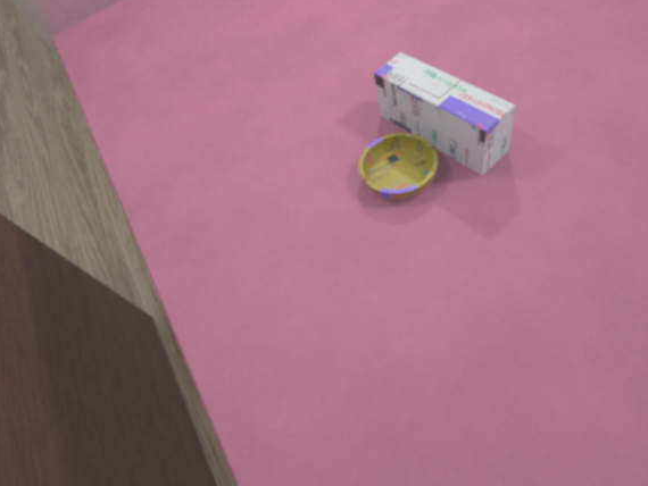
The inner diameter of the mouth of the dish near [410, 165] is 5.2 cm.
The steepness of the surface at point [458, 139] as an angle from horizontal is 90°.
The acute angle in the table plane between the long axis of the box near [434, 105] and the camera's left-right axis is 49°.
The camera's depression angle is 57°.
